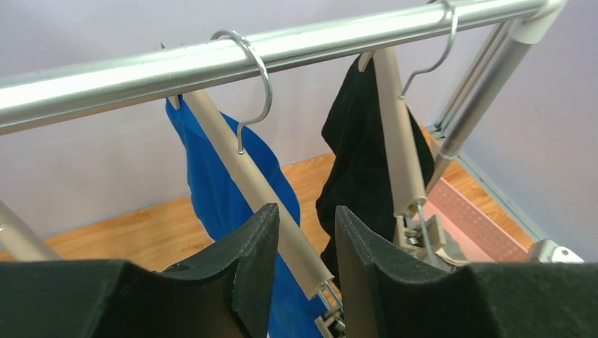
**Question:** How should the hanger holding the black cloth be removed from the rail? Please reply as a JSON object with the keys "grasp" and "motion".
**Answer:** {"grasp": "Hold the hanger firmly by its beige bar without pinching the cloth", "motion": "Lift until the hook clears the rail, then draw it away gently"}

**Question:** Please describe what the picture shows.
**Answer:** A dark two-fingered gripper faces a metal rail from which a blue cloth and a black cloth hang on hangers with metal hooks, above a wood-toned surface.

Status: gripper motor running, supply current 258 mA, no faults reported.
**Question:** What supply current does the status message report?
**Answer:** 258 mA

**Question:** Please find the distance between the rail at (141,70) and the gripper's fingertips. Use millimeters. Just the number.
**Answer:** 93

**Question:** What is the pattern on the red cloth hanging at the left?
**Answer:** The cloth is blue and appears plain, not red.

